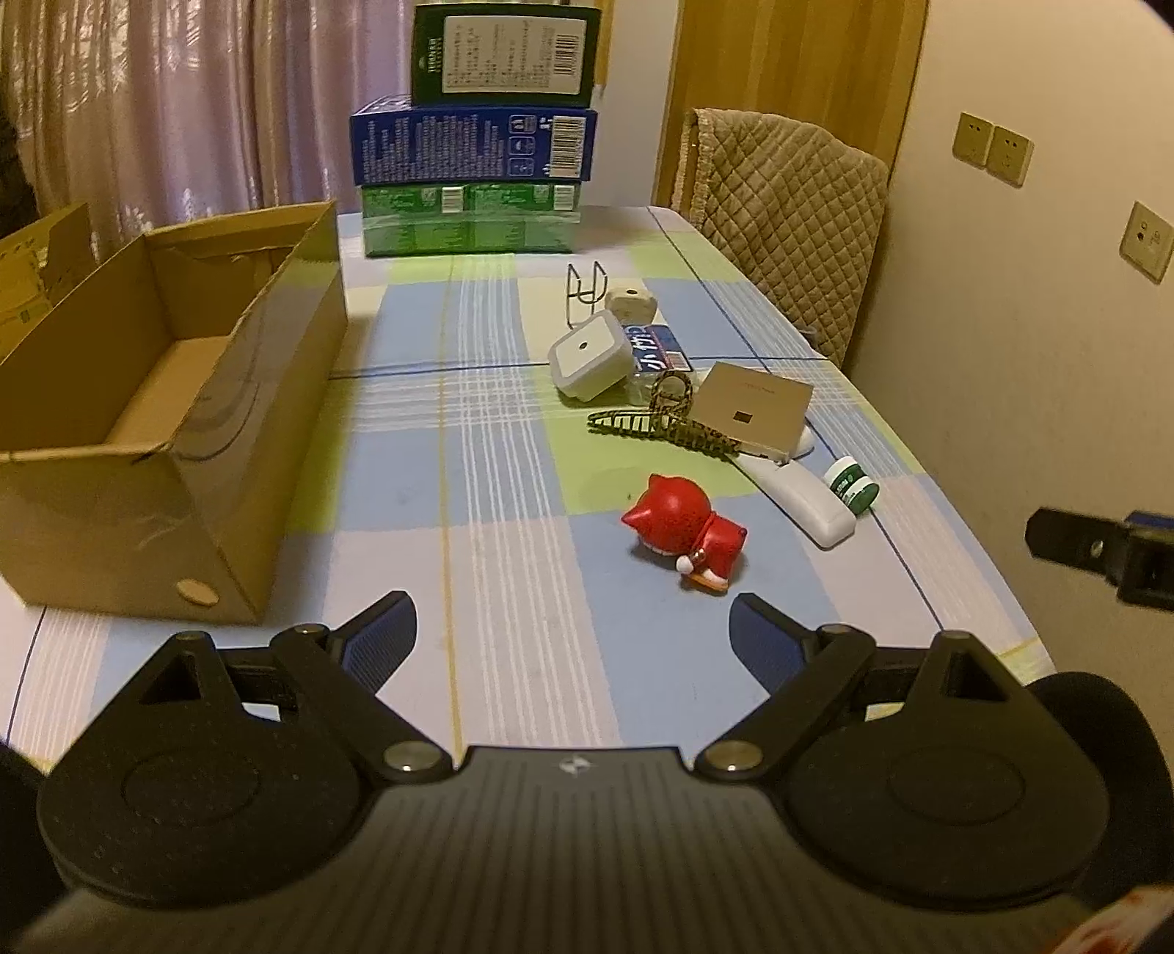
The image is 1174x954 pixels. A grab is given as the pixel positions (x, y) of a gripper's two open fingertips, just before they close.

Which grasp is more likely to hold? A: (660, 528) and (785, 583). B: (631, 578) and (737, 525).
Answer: B

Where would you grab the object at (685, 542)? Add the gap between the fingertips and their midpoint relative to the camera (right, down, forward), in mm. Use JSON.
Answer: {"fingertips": [[616, 520], [744, 572]], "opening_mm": 83, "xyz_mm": [61, 47, 314]}

